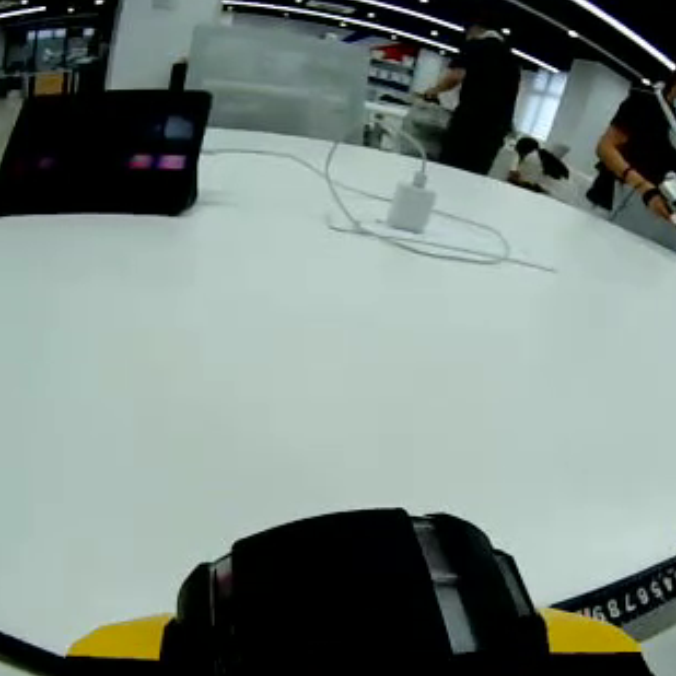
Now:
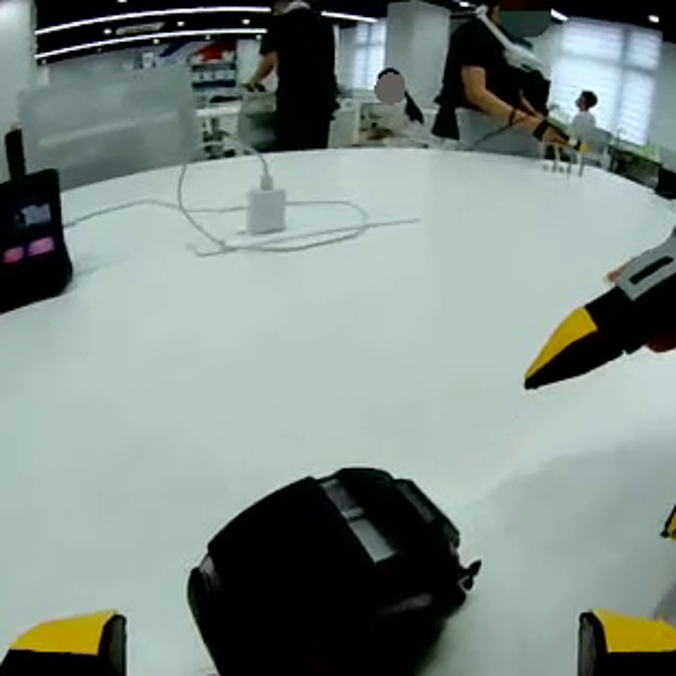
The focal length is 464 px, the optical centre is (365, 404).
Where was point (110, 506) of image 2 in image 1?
[141, 445]
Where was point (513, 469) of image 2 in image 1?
[589, 564]
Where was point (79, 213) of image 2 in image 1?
[222, 145]
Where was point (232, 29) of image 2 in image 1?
[420, 37]
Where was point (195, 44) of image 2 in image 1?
[380, 40]
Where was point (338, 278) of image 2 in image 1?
[465, 300]
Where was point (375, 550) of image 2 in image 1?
[456, 633]
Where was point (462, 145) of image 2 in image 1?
[611, 217]
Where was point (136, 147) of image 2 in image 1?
[296, 116]
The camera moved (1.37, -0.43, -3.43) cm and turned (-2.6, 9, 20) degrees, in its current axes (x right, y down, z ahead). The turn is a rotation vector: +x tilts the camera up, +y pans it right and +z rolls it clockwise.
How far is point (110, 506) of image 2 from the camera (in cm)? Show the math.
Same point in image 1: (141, 445)
Lens distortion: too large to triangulate
Depth ≈ 21.4 cm
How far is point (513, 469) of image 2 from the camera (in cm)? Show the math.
Same point in image 1: (589, 564)
Lens distortion: too large to triangulate
Depth ≈ 25.8 cm
